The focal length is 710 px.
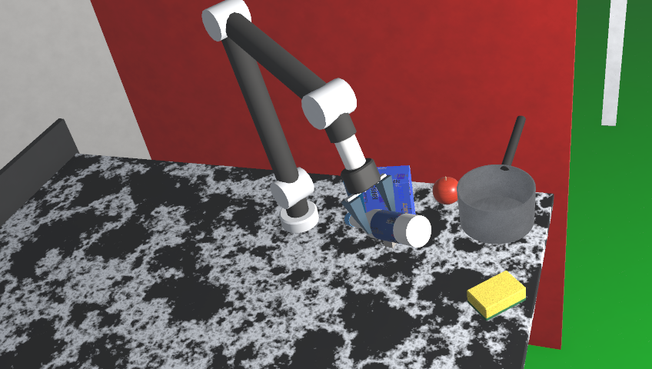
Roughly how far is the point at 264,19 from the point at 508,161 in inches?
32.82

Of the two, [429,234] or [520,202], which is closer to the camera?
[429,234]

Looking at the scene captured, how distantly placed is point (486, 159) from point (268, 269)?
0.793 m

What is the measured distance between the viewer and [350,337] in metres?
1.414

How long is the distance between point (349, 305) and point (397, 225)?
0.248 meters

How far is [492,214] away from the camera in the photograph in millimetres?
1504

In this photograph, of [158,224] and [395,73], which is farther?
[395,73]

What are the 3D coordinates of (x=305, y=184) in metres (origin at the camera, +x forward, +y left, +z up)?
(1.650, 0.047, 0.001)

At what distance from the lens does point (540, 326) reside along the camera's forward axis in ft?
7.899

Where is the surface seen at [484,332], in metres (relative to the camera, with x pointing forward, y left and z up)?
(1.369, -0.306, -0.286)

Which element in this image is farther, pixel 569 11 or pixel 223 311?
pixel 569 11

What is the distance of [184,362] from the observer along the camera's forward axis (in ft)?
4.710

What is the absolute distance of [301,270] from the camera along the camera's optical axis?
62.73 inches

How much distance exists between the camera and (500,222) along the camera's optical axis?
151.5 cm

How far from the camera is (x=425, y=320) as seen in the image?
55.77 inches

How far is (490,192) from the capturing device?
167.3 centimetres

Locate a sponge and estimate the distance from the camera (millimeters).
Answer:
[496,295], 1393 millimeters

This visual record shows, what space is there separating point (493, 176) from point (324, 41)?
25.89 inches
